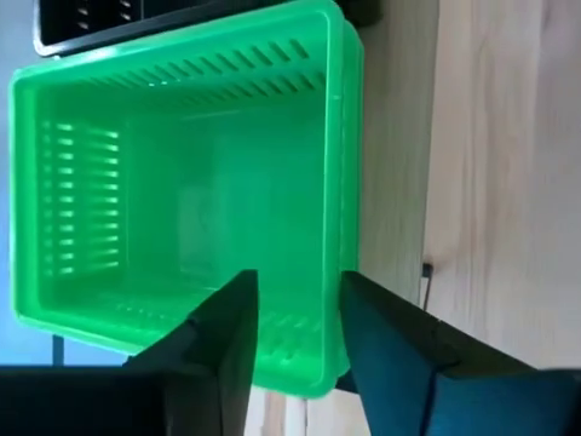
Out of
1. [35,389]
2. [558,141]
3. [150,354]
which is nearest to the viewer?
[35,389]

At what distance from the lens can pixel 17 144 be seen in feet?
0.56

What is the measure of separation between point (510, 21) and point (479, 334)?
23.2 centimetres

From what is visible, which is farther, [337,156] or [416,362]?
[337,156]

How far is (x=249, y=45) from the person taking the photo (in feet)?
0.45

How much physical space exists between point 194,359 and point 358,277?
5.3cm

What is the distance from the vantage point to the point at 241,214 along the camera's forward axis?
0.658 ft

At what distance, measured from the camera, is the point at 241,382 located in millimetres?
75

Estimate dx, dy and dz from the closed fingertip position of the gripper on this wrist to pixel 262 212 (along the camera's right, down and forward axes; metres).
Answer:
(-0.019, -0.023, 0.085)

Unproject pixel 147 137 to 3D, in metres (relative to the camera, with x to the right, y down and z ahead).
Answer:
(-0.082, -0.046, 0.220)

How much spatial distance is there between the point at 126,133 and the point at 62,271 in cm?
8.4

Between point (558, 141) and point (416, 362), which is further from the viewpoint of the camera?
point (558, 141)

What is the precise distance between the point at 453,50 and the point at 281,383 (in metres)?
0.28

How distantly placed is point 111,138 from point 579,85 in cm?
30.7

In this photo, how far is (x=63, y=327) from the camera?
162 mm

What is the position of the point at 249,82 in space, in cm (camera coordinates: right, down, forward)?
(-1.8, -5.9, 17.1)

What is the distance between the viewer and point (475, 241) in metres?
0.30

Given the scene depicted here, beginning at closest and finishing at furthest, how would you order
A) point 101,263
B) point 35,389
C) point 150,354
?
point 35,389, point 150,354, point 101,263

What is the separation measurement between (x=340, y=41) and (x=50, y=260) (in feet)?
0.54

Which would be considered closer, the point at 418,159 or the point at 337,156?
the point at 337,156

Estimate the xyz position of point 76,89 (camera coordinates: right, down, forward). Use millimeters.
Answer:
(-102, -62, 181)

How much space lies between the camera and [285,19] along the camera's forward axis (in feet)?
0.40

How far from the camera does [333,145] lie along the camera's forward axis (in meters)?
0.12

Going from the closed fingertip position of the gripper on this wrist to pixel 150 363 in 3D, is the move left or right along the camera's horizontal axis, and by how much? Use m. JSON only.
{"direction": "left", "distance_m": 0.025}

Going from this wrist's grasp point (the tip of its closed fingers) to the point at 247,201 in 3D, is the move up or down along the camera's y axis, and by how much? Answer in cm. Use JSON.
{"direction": "up", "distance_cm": 2.8}

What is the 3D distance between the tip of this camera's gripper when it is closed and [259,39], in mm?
85

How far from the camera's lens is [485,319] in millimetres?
302
